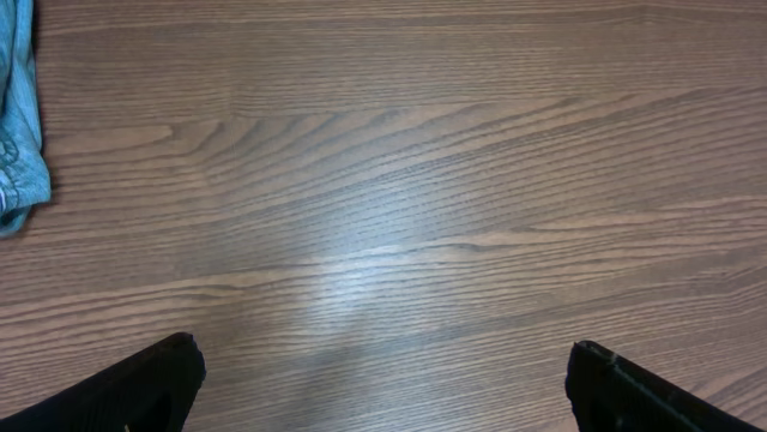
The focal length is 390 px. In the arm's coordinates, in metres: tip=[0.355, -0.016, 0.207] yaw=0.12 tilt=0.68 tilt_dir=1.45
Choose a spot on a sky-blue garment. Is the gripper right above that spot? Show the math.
Sky-blue garment: pixel (25, 180)
Where the gripper would land: (331, 314)
Error right in the picture ~ -0.204 m
Error up in the picture ~ 0.085 m
Picture right, in the arm's axes = (cos(yaw), sin(yaw)) = (cos(0.12), sin(0.12)) = (0.993, 0.120)
Picture up, in the arm's axes = (-sin(yaw), cos(yaw)) = (-0.120, 0.993)
Move = error right * picture right + error up * picture up = -0.204 * (0.993, 0.120) + 0.085 * (-0.120, 0.993) = (-0.213, 0.060) m
Target = tip + move = (0.355, -0.016) + (-0.213, 0.060) = (0.142, 0.044) m
Distance to move = sqrt((-0.213)**2 + 0.060**2) = 0.221 m
Lined up (within 0.02 m)? 0.221 >= 0.02, so no
